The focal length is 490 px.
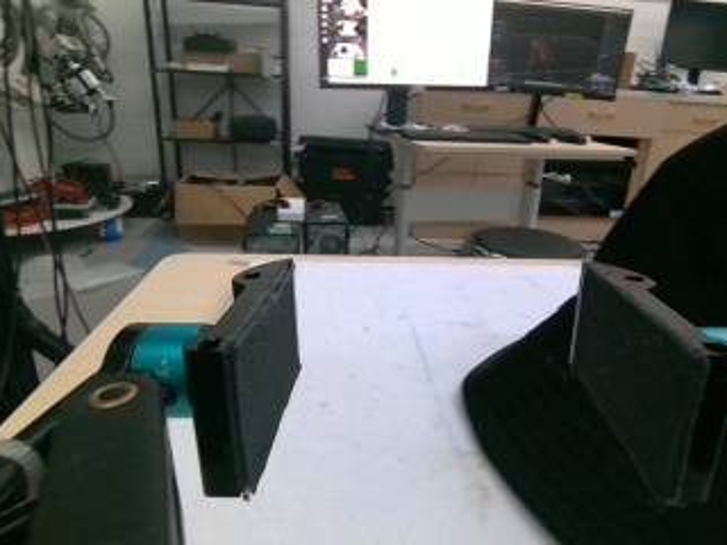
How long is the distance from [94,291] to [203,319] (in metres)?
1.83

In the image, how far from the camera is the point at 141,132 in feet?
9.85

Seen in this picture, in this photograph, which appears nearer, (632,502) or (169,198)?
(632,502)

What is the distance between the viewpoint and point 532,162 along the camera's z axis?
204.6cm

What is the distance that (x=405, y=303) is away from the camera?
15.21 inches

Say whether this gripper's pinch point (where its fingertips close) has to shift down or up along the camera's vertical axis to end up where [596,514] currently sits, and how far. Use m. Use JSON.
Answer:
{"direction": "down", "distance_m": 0.083}

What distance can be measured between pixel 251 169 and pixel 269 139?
0.28 metres

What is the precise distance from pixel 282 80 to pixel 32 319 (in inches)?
85.58

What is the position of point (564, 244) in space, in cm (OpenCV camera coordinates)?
(56.1, -7.9, 134.4)

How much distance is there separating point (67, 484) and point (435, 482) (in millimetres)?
183

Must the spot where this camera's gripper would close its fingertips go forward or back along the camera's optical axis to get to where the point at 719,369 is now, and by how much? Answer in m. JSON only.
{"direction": "back", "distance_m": 0.049}

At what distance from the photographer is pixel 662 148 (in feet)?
8.66

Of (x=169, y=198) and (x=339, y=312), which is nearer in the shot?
(x=339, y=312)

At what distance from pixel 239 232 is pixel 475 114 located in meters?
1.38

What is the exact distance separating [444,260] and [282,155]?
104.77 inches

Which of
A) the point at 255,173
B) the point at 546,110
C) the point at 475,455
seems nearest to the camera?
the point at 475,455

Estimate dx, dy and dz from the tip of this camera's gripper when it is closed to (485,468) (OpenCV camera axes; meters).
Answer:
(0.039, 0.080, 0.103)

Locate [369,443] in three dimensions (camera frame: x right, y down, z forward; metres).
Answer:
(0.003, 0.080, 0.231)

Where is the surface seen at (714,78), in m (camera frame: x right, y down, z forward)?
(2.197, -1.216, 2.949)

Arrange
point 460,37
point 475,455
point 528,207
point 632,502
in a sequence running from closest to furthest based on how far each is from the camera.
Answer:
point 632,502
point 475,455
point 460,37
point 528,207

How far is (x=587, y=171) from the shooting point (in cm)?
274.1

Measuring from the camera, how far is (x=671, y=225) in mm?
204

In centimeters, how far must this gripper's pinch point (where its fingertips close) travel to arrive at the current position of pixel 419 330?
23.2

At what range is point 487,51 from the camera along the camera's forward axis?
1.76 m

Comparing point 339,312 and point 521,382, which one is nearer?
point 521,382

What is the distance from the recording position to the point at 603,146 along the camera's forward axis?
5.666ft

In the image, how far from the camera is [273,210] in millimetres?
1750
